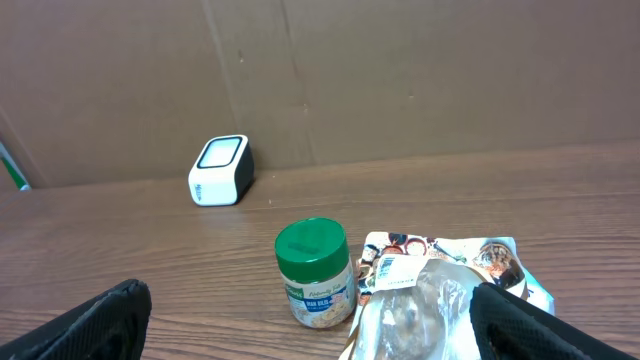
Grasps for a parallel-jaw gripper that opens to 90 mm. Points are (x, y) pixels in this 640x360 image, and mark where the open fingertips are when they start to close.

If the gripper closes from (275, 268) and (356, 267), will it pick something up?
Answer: Yes

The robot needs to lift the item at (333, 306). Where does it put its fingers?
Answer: [[270, 274], [360, 252]]

